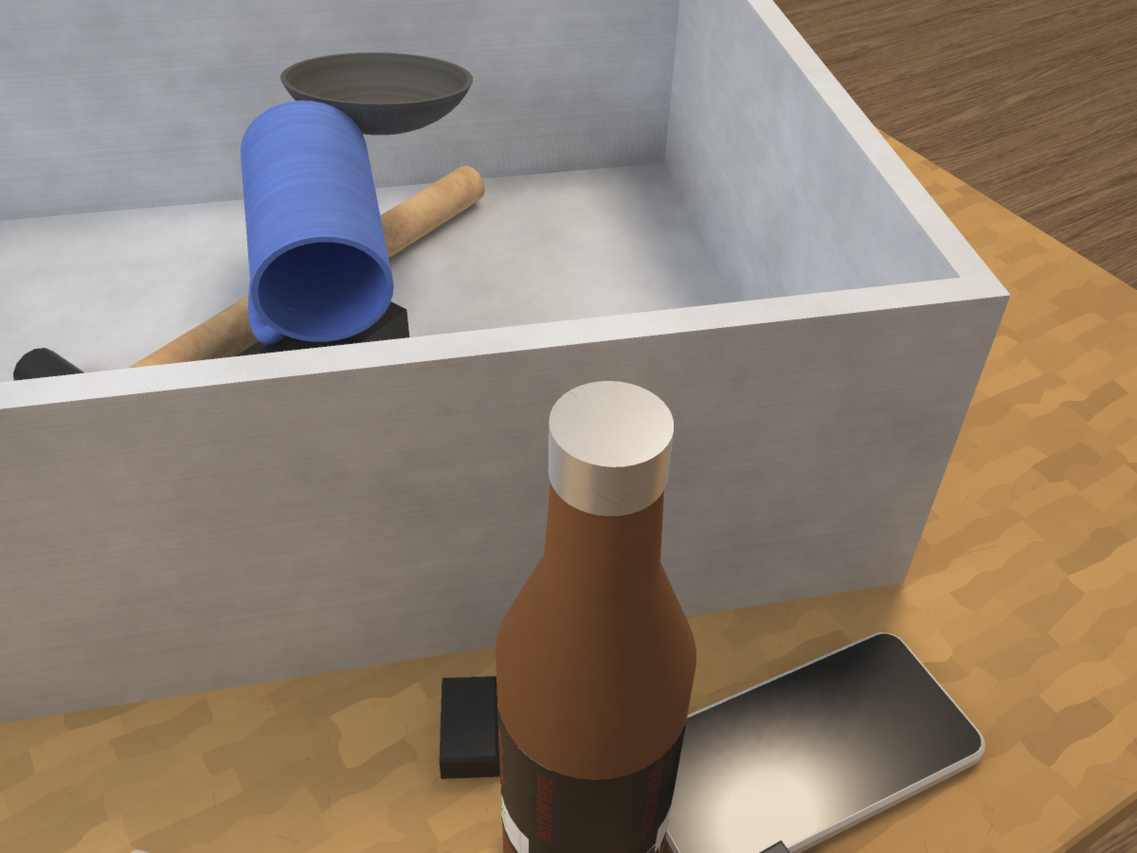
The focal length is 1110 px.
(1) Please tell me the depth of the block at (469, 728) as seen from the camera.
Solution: 44.7 cm
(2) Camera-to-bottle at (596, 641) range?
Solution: 29.5 cm
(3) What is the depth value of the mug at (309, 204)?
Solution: 50.8 cm
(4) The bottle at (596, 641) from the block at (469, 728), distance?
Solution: 17.2 cm
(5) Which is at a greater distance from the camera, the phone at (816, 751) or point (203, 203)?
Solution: point (203, 203)
